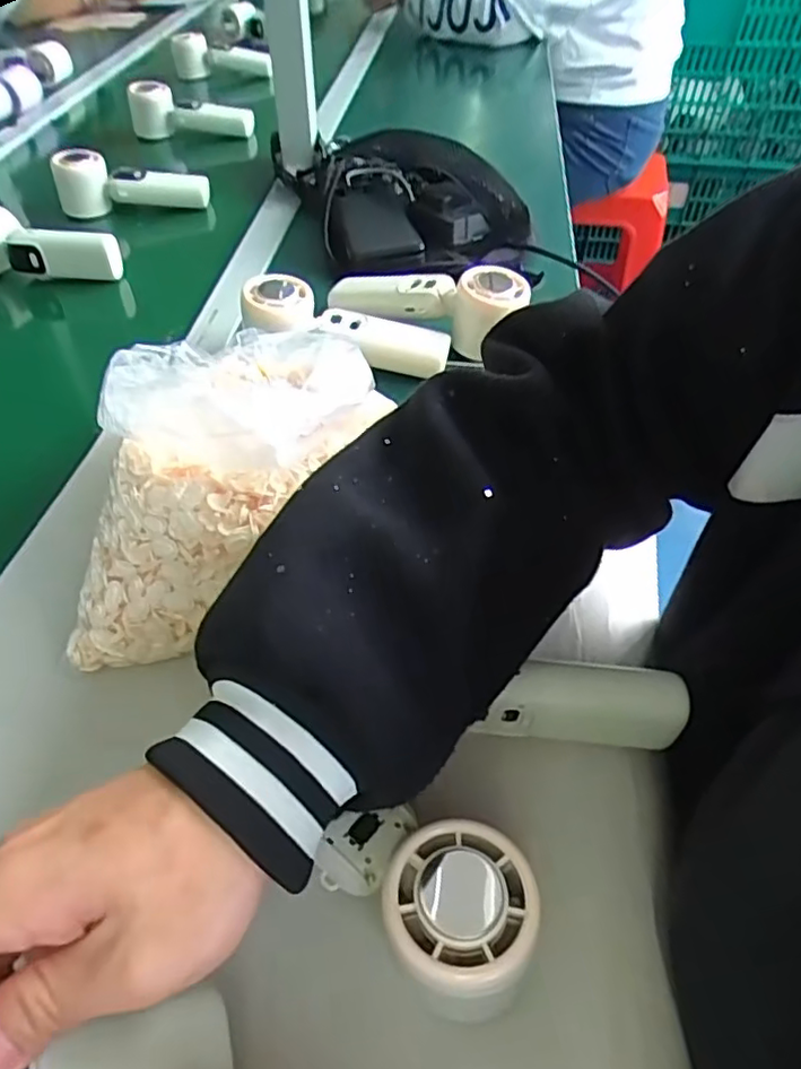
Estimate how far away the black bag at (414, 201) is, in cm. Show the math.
Edge pixels: (323, 210), (529, 210)
Physical size: about 21.1 cm
Size in pixels = 529 - 323 = 206 px
Focal length: about 680 px
Depth = focal length * physical size / size in pixels = 680 * 21.1 / 206 = 69.7 cm
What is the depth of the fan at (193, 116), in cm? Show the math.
Edge pixels: (129, 110), (251, 110)
Physical size: about 17.3 cm
Size in pixels = 251 - 129 = 122 px
Depth = focal length * physical size / size in pixels = 680 * 17.3 / 122 = 96.4 cm
